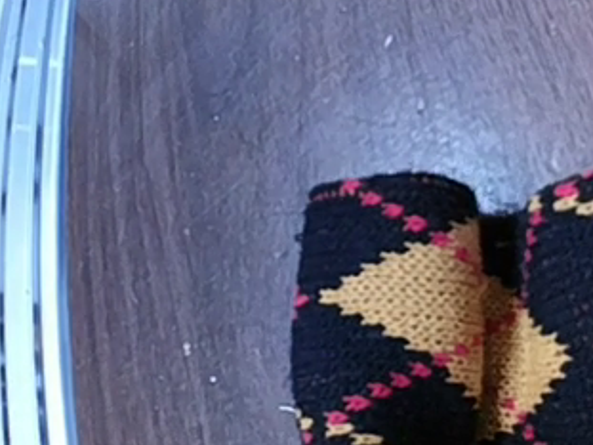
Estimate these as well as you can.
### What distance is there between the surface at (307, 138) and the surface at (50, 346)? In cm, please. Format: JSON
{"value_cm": 11.4}

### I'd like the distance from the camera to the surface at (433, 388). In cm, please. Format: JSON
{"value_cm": 8.3}

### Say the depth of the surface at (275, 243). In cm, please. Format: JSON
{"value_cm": 13.6}

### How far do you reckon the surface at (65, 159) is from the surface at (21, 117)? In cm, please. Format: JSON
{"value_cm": 5.1}

